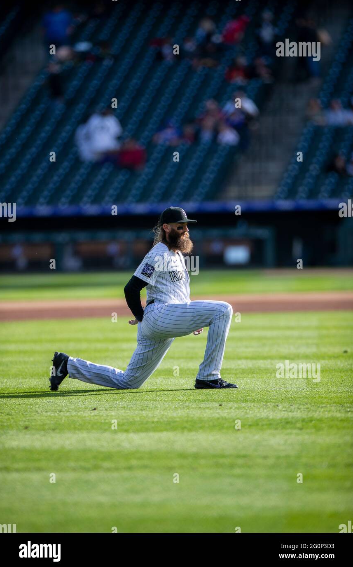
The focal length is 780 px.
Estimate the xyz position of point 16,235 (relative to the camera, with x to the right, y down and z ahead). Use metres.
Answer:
(-5.80, -1.75, 28.27)

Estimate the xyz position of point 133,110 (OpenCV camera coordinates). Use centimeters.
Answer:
(-166, -670, 3028)

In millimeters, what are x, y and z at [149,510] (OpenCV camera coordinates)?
(-134, 1131, 3895)

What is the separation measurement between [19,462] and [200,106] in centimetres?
2627

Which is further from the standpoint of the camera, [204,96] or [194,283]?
[204,96]

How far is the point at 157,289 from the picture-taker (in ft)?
21.8

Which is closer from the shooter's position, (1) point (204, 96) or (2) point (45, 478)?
(2) point (45, 478)

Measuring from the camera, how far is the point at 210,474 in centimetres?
442

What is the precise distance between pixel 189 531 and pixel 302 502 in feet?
2.14

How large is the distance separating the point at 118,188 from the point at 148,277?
22259 mm

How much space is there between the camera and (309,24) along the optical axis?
28749 millimetres

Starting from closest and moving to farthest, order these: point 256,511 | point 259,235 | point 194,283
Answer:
point 256,511, point 194,283, point 259,235

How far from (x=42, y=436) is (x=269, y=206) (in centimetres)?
2220

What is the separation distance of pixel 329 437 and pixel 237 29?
28.2m

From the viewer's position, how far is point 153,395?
6.77 metres

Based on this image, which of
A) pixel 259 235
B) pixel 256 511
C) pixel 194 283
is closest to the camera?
pixel 256 511

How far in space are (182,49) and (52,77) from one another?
214 inches

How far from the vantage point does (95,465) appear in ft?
15.1

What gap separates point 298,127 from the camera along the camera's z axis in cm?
2984

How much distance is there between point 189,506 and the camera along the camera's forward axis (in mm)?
3945

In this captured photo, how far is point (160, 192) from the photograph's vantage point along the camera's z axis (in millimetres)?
27969

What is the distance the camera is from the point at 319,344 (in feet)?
34.8

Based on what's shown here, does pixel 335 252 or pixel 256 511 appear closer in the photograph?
pixel 256 511
